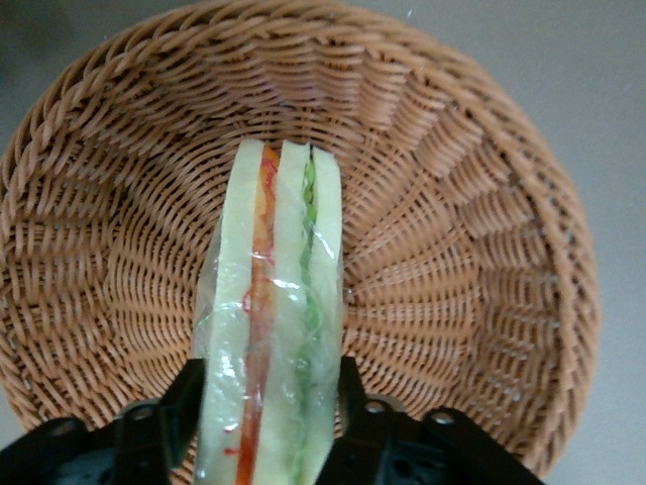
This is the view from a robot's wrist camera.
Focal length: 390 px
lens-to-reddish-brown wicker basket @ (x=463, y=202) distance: 19.3cm
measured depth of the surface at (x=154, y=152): 20.5cm
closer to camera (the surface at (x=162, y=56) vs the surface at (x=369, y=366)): The surface at (x=162, y=56)
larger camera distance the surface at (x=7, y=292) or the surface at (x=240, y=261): The surface at (x=7, y=292)
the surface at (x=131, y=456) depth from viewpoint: 8.9cm
